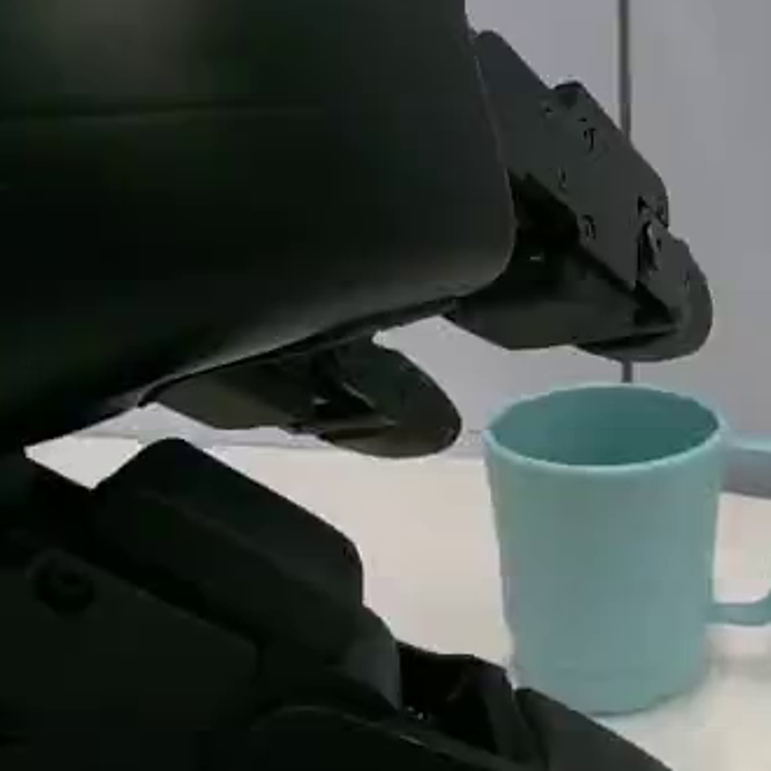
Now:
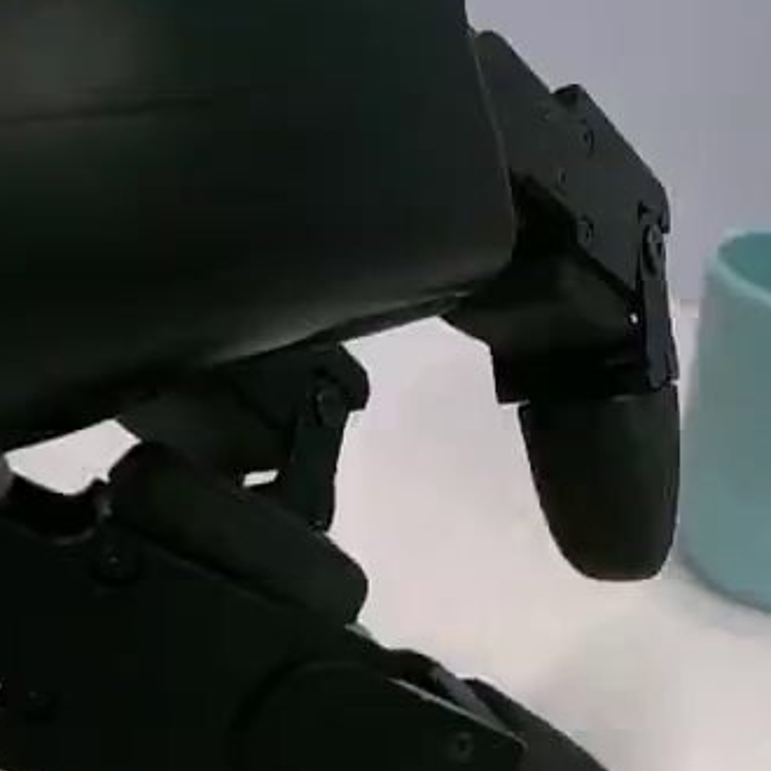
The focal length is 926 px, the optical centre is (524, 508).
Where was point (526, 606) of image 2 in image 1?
out of view
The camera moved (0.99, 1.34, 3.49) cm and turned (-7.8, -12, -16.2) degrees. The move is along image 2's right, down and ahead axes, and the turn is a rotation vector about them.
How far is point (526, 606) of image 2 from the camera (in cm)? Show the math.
Match in image 1: out of view, so can't triangulate
Estimated depth ≈ 27.9 cm
